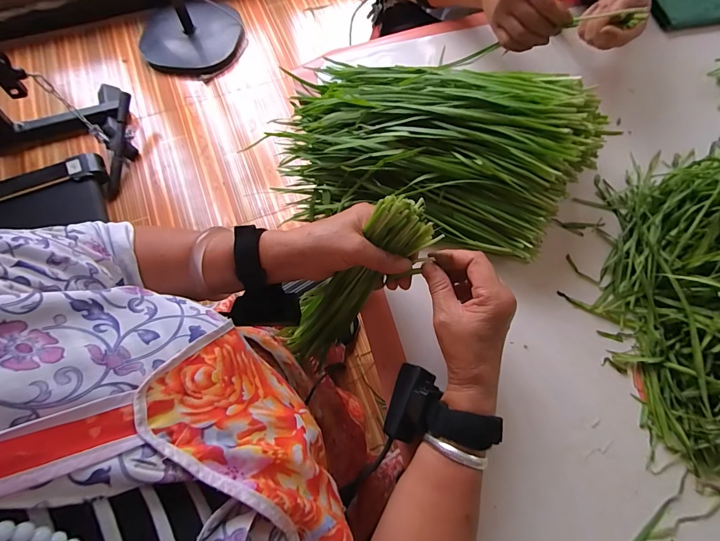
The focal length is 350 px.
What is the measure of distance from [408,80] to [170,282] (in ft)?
1.148

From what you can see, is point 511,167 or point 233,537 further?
point 511,167

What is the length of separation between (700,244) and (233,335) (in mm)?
484

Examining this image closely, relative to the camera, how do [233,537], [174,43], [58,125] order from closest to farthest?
[233,537], [58,125], [174,43]

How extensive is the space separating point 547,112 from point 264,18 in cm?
177.2

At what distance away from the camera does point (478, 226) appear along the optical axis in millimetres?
396

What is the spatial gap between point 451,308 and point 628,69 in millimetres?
519

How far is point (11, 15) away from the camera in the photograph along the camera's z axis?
5.049ft

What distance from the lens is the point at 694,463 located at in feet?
1.124

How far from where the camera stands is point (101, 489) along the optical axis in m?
0.176

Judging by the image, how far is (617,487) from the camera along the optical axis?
0.336m

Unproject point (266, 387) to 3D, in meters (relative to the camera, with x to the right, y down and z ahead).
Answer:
(-0.076, 0.095, 0.286)

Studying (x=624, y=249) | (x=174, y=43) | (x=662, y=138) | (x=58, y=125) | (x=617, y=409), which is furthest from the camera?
(x=174, y=43)

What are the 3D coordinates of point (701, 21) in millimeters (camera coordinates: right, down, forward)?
(543, -396, 558)

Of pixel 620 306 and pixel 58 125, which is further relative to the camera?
pixel 58 125

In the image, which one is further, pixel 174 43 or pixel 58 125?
pixel 174 43

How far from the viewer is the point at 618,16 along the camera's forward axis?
427 millimetres

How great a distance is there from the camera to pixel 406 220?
32.3 cm

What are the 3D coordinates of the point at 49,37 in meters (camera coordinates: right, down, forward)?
(-1.381, -1.038, 1.595)

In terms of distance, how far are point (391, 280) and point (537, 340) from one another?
183 millimetres

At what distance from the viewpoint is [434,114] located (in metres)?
0.395

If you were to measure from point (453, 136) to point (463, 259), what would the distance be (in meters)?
0.157

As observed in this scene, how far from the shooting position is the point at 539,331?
0.392m
